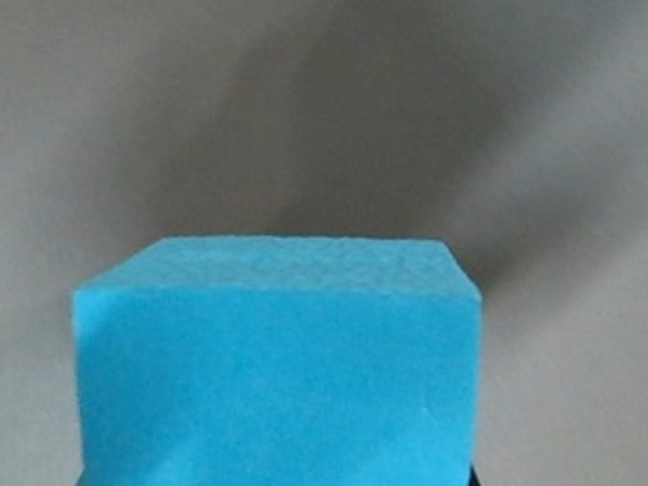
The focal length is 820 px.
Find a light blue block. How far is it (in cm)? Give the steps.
Pixel: (280, 388)
Opposite edges: (85, 457), (470, 457)
Size in the image = 470 - 85 = 385 px
Actual size ≈ 5.7 cm
Distance = focal length * actual size / size in the image = 820 * 5.7 / 385 = 12.1 cm
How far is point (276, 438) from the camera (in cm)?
12.0
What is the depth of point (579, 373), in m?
0.21
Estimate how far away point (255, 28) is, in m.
0.19
